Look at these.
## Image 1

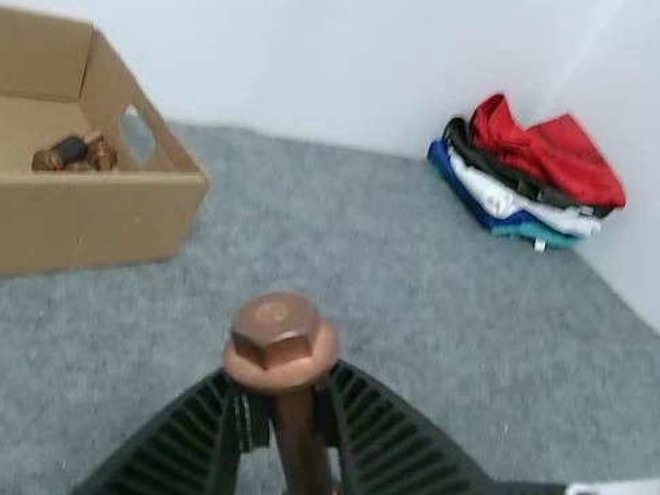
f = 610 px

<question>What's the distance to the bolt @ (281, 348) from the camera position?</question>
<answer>0.105 m</answer>
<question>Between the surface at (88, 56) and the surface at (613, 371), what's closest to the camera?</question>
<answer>the surface at (88, 56)</answer>
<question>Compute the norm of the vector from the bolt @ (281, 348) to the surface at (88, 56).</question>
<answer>0.441 m</answer>
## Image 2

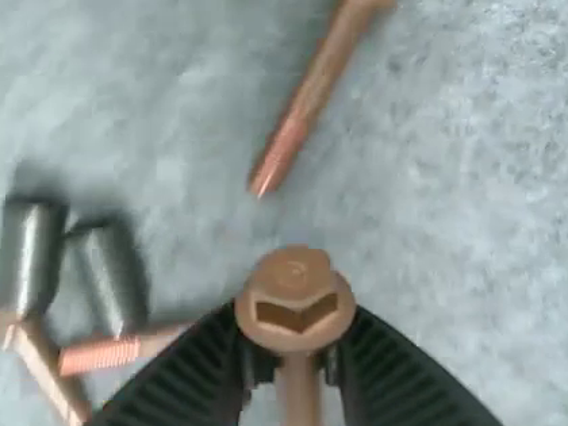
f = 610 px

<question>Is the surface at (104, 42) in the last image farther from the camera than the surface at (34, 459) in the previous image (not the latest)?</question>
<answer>nope</answer>
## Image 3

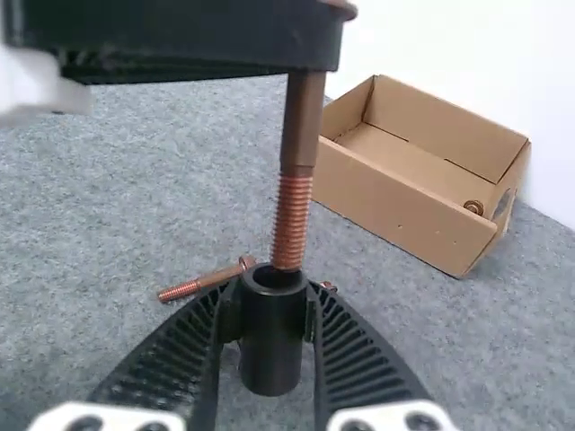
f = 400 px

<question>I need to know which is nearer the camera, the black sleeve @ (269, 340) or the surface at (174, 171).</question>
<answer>the black sleeve @ (269, 340)</answer>
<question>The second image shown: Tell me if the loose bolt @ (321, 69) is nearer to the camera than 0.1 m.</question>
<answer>nope</answer>
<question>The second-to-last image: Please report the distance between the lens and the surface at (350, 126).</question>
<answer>0.186 m</answer>
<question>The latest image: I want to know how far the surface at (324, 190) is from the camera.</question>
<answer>0.385 m</answer>
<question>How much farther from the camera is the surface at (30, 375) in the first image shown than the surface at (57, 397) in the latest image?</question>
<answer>0.057 m</answer>
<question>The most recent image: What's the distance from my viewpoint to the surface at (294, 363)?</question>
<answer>0.118 m</answer>
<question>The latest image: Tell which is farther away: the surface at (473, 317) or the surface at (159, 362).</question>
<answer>the surface at (473, 317)</answer>
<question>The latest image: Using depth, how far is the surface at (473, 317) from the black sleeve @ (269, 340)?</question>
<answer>0.281 m</answer>
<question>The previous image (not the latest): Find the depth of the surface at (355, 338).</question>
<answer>0.115 m</answer>
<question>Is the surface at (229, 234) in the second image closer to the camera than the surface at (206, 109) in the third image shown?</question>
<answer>yep</answer>
